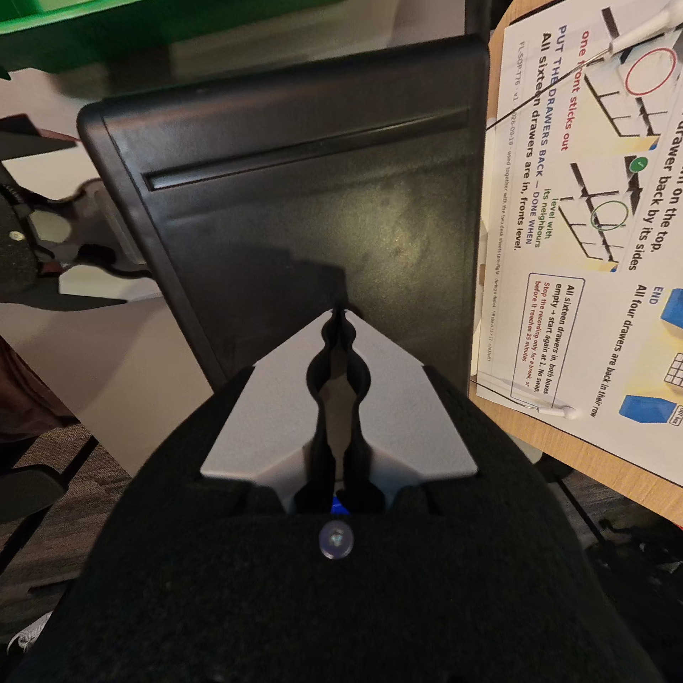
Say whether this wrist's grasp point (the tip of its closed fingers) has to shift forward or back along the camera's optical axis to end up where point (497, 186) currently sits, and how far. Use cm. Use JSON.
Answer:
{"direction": "forward", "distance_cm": 5.2}

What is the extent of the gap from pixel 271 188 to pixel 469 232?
96 millimetres

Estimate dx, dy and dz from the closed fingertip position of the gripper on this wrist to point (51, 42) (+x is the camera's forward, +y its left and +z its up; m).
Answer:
(0.041, 0.195, 0.187)

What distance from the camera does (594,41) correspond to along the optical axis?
0.145m

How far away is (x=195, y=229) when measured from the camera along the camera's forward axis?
12.5 centimetres

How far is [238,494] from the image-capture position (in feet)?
0.198

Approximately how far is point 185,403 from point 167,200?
1.255 feet

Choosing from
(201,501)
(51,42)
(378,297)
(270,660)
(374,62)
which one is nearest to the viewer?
(270,660)

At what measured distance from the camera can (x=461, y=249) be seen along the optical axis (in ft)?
0.479

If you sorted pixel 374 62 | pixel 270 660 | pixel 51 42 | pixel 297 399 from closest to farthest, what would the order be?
pixel 270 660 → pixel 297 399 → pixel 374 62 → pixel 51 42

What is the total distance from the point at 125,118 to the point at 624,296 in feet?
0.897

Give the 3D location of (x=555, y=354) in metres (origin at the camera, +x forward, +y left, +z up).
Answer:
(0.229, -0.171, -0.010)

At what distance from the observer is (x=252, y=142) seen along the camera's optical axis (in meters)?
0.114

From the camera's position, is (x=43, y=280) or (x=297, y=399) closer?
(x=297, y=399)

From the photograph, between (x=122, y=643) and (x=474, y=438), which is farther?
(x=474, y=438)

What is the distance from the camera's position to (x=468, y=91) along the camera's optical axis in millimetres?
115

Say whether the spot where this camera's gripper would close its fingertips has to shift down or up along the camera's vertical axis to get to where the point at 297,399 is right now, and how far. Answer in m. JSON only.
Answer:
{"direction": "down", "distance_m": 0.032}

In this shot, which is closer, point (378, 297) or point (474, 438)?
point (474, 438)

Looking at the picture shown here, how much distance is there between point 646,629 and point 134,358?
12.079 feet

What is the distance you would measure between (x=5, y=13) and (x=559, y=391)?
1.717 ft

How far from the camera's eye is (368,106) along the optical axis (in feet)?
0.372

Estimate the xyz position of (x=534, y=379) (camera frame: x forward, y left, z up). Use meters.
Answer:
(0.252, -0.170, -0.034)

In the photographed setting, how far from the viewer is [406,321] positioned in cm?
16.1

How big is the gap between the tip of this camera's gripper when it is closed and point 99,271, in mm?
199

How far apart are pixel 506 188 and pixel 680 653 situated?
11.595 feet

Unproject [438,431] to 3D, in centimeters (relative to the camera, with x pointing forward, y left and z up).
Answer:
(7.3, -2.5, -2.3)

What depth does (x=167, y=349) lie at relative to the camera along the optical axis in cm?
38.5
